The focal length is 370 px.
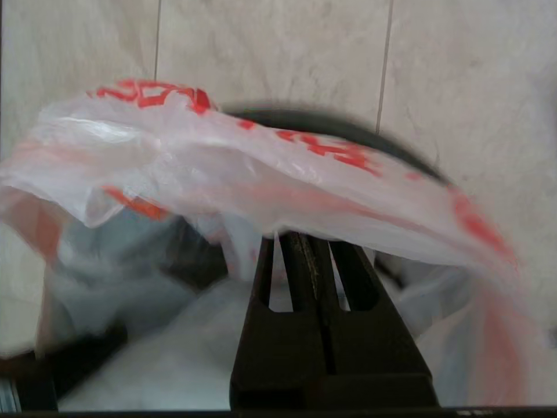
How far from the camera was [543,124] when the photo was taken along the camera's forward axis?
365 millimetres

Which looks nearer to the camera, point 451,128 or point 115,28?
point 451,128

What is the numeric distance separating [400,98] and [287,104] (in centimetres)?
12.7

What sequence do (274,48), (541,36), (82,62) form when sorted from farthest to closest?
(82,62)
(274,48)
(541,36)

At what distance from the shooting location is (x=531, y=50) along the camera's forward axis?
362 millimetres

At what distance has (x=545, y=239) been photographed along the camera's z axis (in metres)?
0.374

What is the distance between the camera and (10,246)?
61.7 cm

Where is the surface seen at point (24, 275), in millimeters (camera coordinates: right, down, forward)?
(-424, 110, 611)

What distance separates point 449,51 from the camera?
382 millimetres

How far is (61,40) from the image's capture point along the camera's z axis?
0.545m

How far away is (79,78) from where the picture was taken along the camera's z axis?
539mm

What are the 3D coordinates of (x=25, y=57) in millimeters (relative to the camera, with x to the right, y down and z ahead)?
(-391, -235, 568)

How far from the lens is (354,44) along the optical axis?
41.2cm

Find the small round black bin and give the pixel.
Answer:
(329, 125)

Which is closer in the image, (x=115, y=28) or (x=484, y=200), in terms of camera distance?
(x=484, y=200)

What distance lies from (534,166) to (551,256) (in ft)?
0.298

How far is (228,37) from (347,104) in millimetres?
173

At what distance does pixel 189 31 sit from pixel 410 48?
0.904 ft
